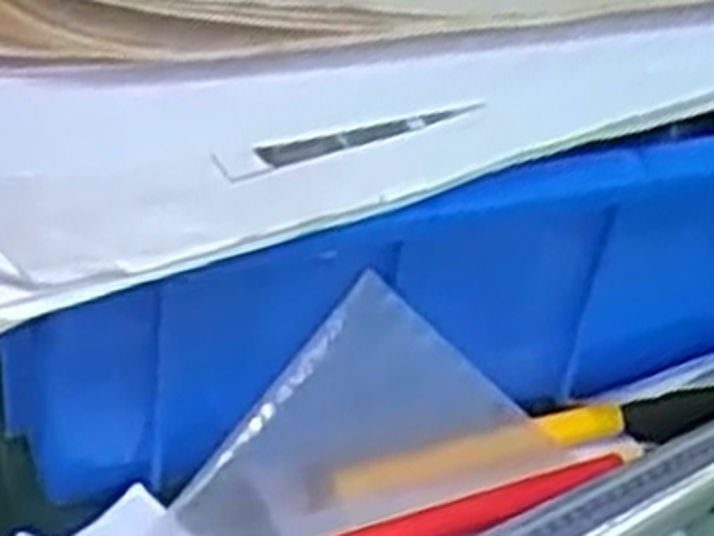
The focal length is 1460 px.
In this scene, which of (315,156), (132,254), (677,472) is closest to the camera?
(132,254)

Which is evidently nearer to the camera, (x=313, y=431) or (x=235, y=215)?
(x=235, y=215)

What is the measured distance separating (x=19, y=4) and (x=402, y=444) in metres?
0.133

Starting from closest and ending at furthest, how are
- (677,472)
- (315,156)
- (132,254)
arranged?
(132,254) < (315,156) < (677,472)

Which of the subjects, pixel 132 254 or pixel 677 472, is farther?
pixel 677 472

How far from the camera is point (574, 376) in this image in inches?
14.80

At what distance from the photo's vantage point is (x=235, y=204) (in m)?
0.294

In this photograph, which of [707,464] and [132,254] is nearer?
[132,254]

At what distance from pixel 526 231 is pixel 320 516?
0.276 feet

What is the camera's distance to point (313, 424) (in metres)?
0.333

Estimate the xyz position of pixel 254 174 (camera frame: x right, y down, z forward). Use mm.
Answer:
(-21, -19, 301)

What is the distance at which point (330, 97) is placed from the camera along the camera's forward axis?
12.55 inches

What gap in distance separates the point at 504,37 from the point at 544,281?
0.057 metres

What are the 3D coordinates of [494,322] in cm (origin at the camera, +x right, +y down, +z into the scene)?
(3.3, 1.3, 35.1)

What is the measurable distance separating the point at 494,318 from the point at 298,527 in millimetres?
68

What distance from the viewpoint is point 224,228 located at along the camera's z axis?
0.288 m

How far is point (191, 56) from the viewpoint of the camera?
1.061 ft

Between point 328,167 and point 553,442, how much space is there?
106mm

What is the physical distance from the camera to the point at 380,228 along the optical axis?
0.303m

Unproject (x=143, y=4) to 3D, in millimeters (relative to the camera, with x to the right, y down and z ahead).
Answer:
(-46, -57, 318)

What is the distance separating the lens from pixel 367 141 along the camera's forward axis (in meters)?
0.310

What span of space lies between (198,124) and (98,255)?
0.051 meters

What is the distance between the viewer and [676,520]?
1.146 ft
